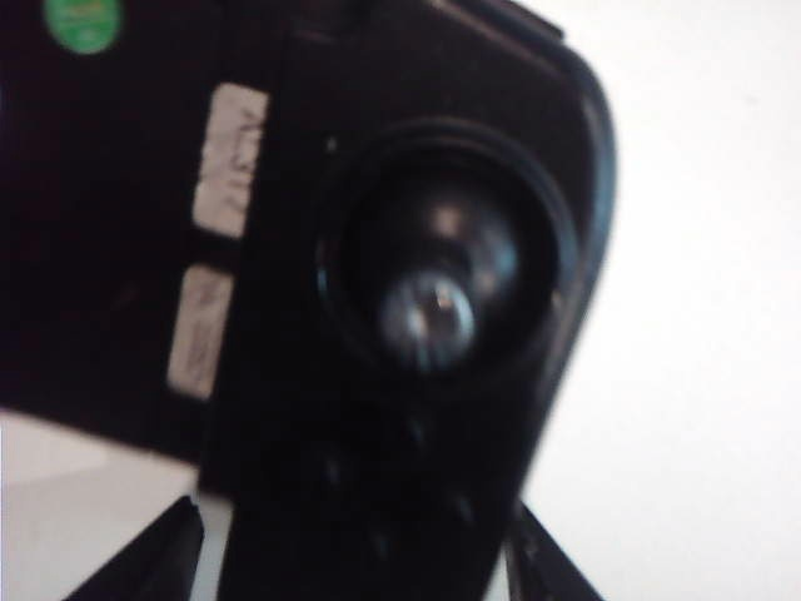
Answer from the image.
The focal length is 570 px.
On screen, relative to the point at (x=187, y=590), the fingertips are higher.
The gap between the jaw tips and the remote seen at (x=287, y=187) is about 5.6 cm.
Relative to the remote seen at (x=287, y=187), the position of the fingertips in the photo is lower.
